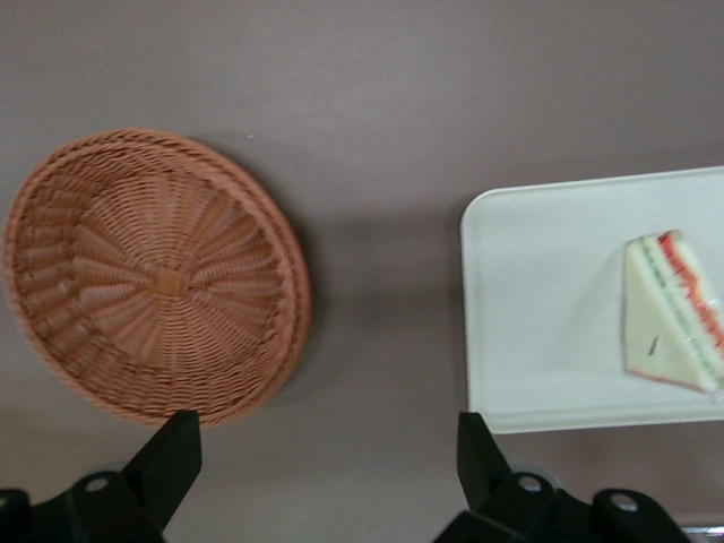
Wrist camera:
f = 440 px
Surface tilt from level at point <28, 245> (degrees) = 59 degrees
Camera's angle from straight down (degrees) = 16 degrees
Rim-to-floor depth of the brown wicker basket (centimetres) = 4.6 centimeters
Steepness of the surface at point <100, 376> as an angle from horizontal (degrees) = 57 degrees
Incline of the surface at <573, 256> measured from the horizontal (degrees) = 1 degree
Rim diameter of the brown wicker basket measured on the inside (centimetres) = 27.0 centimeters
